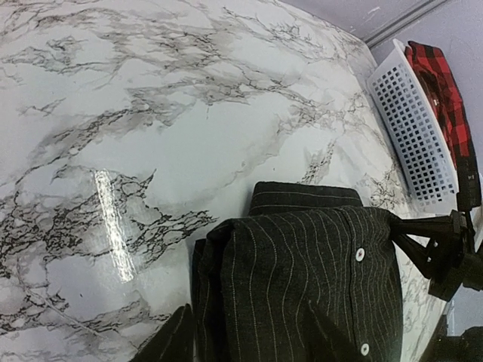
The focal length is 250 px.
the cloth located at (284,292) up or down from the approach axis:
down
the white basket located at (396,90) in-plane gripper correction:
0.26 m to the right, then 0.08 m up
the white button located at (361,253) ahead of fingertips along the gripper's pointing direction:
0.11 m
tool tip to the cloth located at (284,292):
0.07 m
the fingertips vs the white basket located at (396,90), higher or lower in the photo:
lower
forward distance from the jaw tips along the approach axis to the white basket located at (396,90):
0.35 m
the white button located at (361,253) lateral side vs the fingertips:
right
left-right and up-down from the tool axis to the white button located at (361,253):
0.10 m to the right, then 0.06 m down
